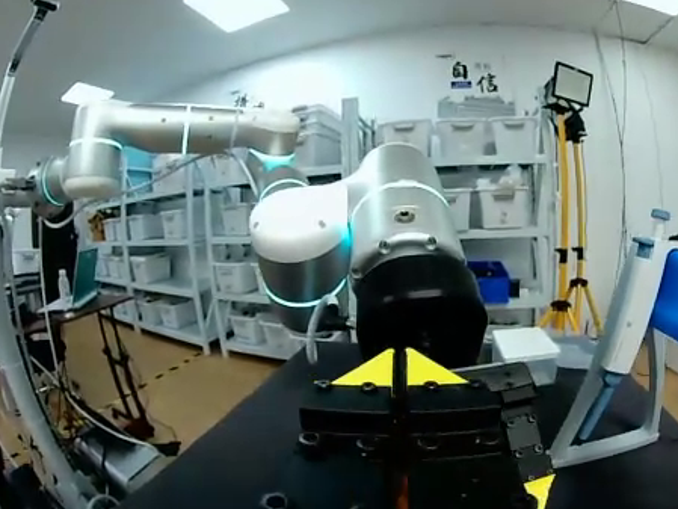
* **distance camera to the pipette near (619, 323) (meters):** 0.18
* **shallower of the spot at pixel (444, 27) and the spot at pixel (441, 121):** spot at pixel (441, 121)
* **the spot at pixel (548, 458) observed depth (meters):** 0.12
